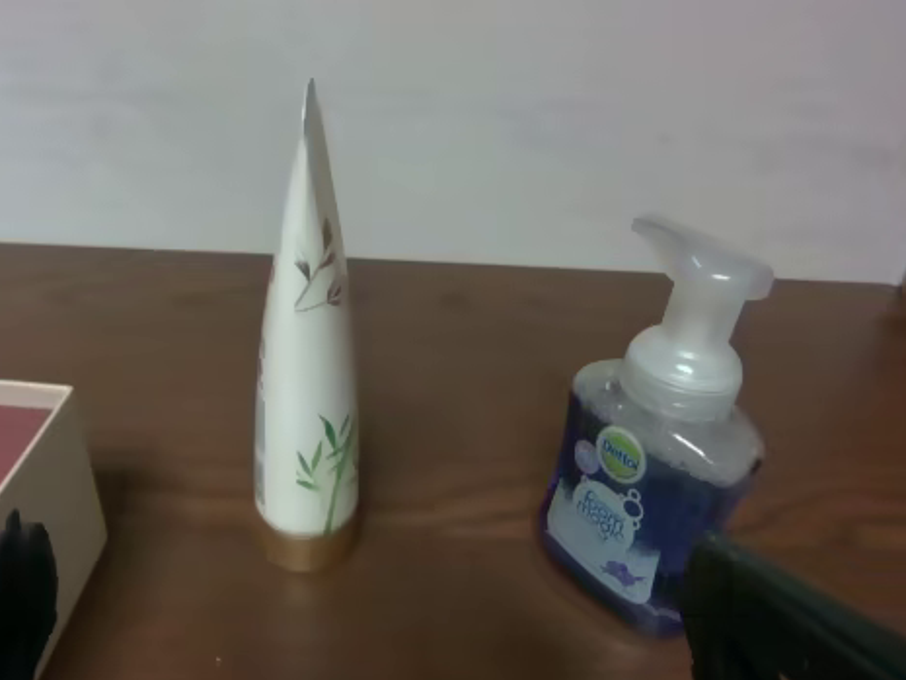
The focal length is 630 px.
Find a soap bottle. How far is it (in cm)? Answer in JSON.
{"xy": [657, 488], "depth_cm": 24.5}
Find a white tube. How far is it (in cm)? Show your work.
Location: (304, 371)
Endpoints: (264, 325), (349, 325)
Size in the image = 349 - 264 = 85 px
Physical size ≈ 3.3 cm
Depth = focal length · physical size / size in the image = 630 · 3.3 / 85 = 24.5 cm
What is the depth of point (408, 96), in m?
0.537
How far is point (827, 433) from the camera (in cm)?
41.3
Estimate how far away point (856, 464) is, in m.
0.387
